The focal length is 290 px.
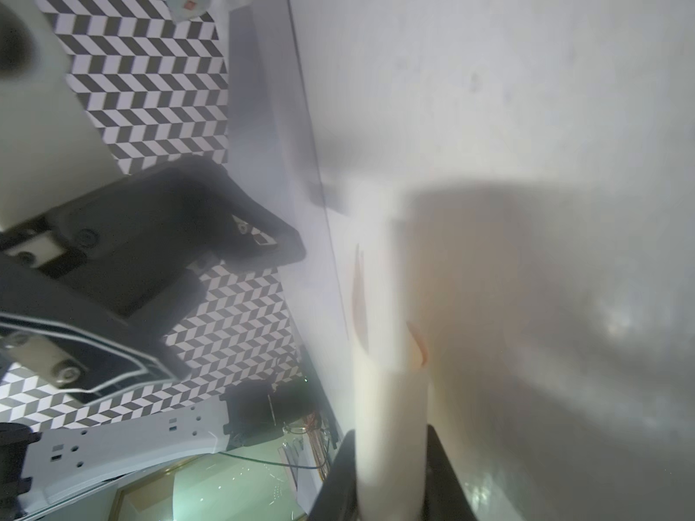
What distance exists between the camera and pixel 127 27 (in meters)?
0.461

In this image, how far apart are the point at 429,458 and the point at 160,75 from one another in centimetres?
62.5

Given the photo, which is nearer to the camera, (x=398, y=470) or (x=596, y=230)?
(x=596, y=230)

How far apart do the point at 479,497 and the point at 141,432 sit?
1.399 feet

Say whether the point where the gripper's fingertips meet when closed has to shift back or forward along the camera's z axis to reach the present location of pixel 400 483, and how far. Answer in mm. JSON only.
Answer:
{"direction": "back", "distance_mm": 35}

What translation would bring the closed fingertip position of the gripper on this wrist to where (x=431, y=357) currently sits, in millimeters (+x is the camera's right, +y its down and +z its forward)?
(20, -23, 0)

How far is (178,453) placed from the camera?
0.371 meters

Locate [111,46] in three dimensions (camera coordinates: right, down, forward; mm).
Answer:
(-358, -303, 459)

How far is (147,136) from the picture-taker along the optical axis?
503 millimetres

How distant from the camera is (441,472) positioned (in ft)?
0.225

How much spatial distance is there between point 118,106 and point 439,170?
60.6cm

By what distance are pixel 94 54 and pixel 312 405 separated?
0.595 m

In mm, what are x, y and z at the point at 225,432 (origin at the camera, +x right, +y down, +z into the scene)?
(-166, 220, 400)

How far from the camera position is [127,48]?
468mm

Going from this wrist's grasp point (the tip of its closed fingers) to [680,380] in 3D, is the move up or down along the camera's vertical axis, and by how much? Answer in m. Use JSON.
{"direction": "up", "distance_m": 0.038}

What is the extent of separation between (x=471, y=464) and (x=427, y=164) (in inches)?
3.35

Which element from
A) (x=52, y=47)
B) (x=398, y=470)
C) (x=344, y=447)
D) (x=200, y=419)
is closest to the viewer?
(x=398, y=470)

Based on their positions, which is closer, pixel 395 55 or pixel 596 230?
pixel 596 230

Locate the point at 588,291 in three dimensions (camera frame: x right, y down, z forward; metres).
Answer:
(0.037, 0.004, 0.044)

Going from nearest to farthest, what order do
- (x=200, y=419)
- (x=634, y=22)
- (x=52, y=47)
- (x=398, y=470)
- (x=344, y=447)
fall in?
1. (x=634, y=22)
2. (x=398, y=470)
3. (x=344, y=447)
4. (x=52, y=47)
5. (x=200, y=419)

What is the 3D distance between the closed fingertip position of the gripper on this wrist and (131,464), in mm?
399

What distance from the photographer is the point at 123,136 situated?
490mm

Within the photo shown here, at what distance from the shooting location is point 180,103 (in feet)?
1.674

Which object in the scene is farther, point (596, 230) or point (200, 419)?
point (200, 419)

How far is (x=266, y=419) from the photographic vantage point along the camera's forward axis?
0.439m

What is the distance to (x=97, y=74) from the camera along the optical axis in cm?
46.1
